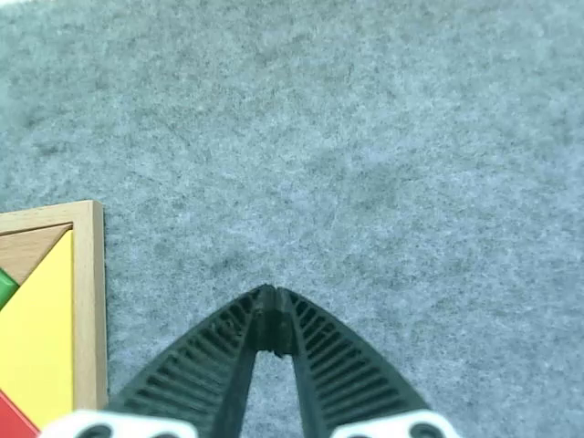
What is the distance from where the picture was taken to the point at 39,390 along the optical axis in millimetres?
170

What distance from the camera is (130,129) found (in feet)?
0.668

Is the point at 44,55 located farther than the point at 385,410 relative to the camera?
Yes

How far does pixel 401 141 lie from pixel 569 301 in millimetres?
93

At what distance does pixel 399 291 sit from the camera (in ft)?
0.559

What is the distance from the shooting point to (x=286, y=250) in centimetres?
18.0

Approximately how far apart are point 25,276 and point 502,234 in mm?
206

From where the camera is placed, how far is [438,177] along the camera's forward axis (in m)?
0.180

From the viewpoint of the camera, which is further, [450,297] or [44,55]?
[44,55]

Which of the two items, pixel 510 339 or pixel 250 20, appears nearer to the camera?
pixel 510 339

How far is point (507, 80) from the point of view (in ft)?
0.614

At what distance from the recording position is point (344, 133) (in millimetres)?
190

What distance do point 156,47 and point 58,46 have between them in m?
0.056

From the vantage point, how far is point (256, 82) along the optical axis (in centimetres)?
20.1

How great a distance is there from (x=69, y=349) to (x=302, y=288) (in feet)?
0.329

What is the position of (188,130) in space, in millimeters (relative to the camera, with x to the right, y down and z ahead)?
(-55, -43, 200)

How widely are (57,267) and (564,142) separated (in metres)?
0.226

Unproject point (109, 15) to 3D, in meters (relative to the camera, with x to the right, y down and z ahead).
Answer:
(-0.104, -0.110, 0.222)

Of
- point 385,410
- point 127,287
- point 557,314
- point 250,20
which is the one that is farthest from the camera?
point 250,20

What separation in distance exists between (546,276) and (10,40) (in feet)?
0.960

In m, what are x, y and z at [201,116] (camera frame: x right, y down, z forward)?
(-0.049, -0.050, 0.201)

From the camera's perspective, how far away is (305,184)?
186mm

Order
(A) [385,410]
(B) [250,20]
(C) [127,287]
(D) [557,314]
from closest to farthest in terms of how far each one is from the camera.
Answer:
(A) [385,410] < (D) [557,314] < (C) [127,287] < (B) [250,20]
